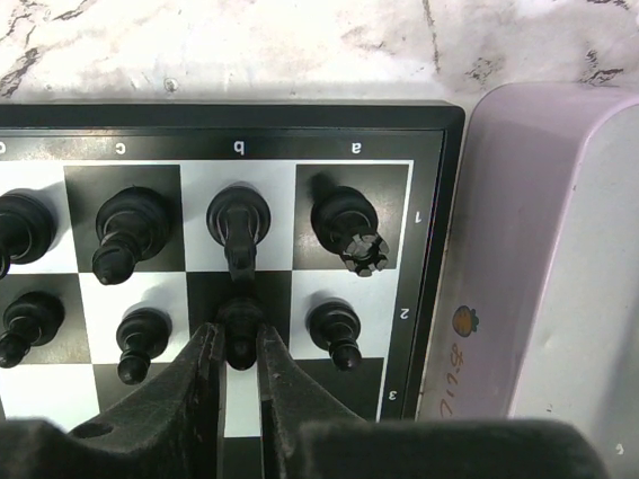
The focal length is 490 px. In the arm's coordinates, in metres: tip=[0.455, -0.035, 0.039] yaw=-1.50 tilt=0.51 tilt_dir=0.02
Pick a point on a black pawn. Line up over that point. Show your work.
Black pawn: pixel (35, 312)
Going straight down, the gripper lands at: (241, 328)
Offset right in the picture ≈ -0.059 m
Offset up in the picture ≈ 0.009 m
Picture right, in the arm's axes = (cos(yaw), sin(yaw)) = (cos(-1.50), sin(-1.50)) = (0.071, -0.997)
Picture up, in the arm's axes = (-sin(yaw), cos(yaw)) = (0.997, 0.071)
Move = offset right × picture right + offset up × picture up = -0.059 × (0.071, -0.997) + 0.009 × (0.997, 0.071) = (0.005, 0.059) m
Target = tip + move = (0.455, -0.035) + (0.005, 0.059) = (0.460, 0.024) m
Distance to move = √(0.005² + 0.059²) = 0.059 m
Lined up before the move (within 0.02 m)? 0.059 ≥ 0.02, so no
